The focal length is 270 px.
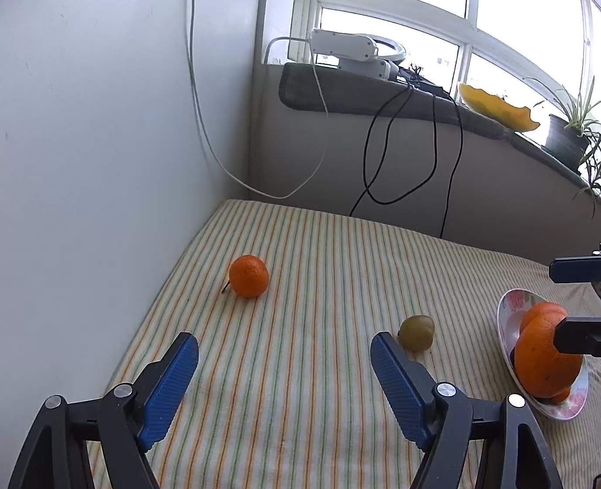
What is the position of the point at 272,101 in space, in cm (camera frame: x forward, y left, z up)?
(40.8, 4.4, 24.3)

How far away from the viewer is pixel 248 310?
0.226m

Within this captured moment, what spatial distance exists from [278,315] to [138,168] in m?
0.167

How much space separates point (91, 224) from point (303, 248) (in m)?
0.216

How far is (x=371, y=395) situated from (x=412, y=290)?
0.131 meters

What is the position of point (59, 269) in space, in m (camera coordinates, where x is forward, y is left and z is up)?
(0.103, 0.132, -0.011)

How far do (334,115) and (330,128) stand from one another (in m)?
0.024

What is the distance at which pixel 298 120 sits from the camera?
420 millimetres

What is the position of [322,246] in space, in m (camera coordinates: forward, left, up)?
(0.306, -0.025, -0.002)

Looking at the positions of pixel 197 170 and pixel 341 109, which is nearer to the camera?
pixel 197 170

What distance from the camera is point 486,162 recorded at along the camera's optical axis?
0.406m

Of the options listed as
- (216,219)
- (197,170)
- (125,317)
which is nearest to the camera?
(125,317)

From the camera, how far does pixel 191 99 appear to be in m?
0.220

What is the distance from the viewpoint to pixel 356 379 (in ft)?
0.602

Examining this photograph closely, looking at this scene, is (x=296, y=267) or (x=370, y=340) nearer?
(x=370, y=340)

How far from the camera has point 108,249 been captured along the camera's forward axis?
0.487 feet

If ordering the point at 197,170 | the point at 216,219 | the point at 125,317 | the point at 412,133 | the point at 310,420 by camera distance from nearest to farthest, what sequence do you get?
the point at 310,420 → the point at 125,317 → the point at 197,170 → the point at 216,219 → the point at 412,133

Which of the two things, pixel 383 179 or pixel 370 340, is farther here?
pixel 383 179

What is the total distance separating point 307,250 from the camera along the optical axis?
0.297 m

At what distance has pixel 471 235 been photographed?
1.647 feet

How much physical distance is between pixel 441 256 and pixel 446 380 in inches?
7.05

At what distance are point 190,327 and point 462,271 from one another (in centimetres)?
32.5

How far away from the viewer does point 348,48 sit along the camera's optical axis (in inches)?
14.57
